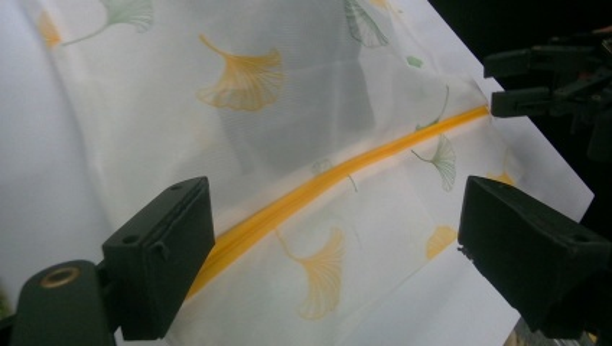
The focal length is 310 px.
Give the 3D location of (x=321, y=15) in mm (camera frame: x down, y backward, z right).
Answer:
(-171, -338, 18)

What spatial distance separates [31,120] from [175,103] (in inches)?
3.39

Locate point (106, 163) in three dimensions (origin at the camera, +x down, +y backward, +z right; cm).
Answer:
(-0.5, -19.7, -12.6)

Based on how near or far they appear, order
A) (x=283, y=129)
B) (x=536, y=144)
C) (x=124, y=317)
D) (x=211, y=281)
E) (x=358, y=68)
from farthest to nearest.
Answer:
1. (x=536, y=144)
2. (x=358, y=68)
3. (x=283, y=129)
4. (x=211, y=281)
5. (x=124, y=317)

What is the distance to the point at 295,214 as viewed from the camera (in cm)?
23.2

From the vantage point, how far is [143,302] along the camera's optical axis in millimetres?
65

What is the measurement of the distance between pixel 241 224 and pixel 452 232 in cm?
19.3

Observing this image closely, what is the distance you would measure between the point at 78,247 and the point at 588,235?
0.219 m

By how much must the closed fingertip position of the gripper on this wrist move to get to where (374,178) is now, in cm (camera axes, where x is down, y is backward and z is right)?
(-0.2, -16.3, 5.1)

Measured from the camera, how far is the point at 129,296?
0.065 meters

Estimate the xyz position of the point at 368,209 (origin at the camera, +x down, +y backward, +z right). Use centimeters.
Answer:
(3.1, -25.9, 5.3)

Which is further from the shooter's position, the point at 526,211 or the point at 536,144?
the point at 536,144

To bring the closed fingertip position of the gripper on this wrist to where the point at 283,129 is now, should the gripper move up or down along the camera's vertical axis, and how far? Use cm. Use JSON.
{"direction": "up", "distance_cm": 4.2}

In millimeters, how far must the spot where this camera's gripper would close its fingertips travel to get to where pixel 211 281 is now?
123

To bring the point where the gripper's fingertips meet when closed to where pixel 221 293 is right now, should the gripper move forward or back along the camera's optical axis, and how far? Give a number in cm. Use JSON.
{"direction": "forward", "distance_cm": 8.0}

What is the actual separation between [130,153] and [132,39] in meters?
0.098

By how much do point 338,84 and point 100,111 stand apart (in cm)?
20.0

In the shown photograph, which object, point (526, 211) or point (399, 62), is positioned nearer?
point (526, 211)

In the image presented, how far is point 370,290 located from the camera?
232 millimetres

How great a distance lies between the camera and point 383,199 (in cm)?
27.0

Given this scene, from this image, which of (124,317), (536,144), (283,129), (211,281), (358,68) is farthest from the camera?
(536,144)

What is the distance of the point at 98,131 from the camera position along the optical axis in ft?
0.666

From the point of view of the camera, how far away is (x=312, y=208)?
24.0 cm

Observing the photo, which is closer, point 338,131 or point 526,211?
point 526,211

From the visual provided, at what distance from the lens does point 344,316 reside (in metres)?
0.216

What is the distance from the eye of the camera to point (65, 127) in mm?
198

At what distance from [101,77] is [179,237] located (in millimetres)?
199
